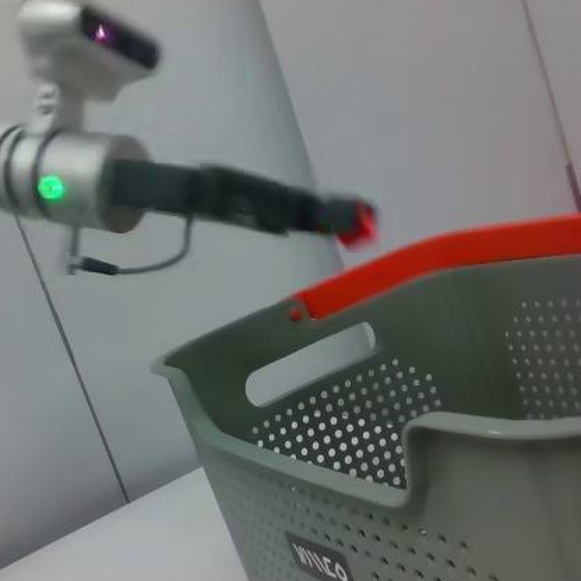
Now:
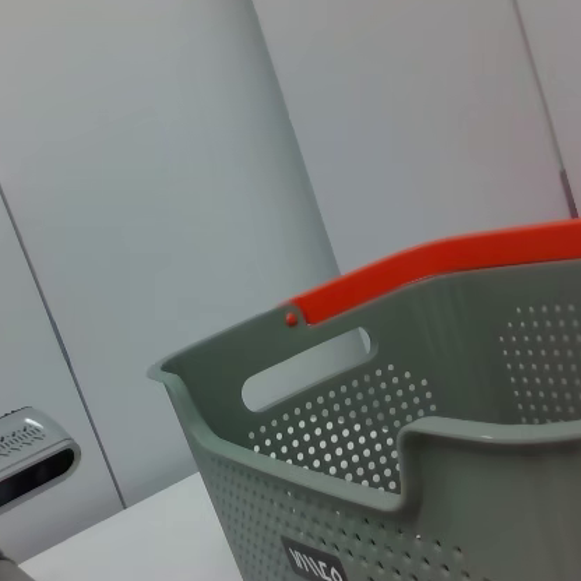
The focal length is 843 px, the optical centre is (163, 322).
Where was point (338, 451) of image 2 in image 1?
[342, 447]
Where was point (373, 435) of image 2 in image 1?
[377, 430]
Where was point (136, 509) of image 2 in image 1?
[139, 503]
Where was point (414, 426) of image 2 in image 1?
[419, 421]
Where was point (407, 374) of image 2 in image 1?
[411, 369]
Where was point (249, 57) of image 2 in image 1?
[253, 51]
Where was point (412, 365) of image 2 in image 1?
[417, 360]
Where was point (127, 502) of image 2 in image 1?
[130, 495]
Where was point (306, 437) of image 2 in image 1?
[310, 432]
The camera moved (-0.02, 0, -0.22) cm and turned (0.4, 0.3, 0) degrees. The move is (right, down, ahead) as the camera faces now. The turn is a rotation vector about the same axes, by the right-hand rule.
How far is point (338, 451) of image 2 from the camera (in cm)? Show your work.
Match in image 1: (342, 447)
Lens distortion: small
Corrected for the turn = (342, 447) rotated by (-0.4, -0.3, 0) degrees = (338, 453)
Disparity in y = 453 − 451 = 2 px, too small to triangulate
Estimated depth ≈ 62.4 cm
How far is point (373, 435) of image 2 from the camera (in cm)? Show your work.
Match in image 1: (377, 430)
Lens distortion: small
Corrected for the turn = (377, 430) rotated by (-0.4, -0.3, 0) degrees = (373, 436)
Disparity in y = 436 − 435 = 1 px, too small to triangulate
Estimated depth ≈ 63.1 cm
